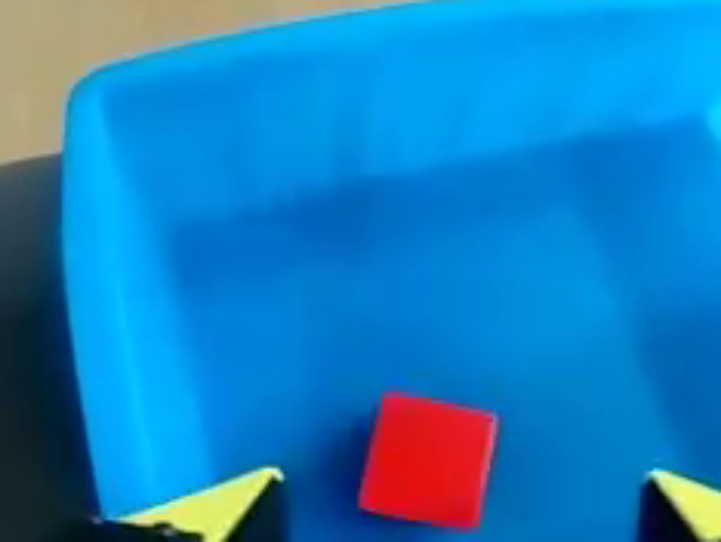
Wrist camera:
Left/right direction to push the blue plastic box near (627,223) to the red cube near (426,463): left.
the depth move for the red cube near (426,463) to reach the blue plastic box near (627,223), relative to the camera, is farther
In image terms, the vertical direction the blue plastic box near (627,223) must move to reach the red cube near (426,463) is down.
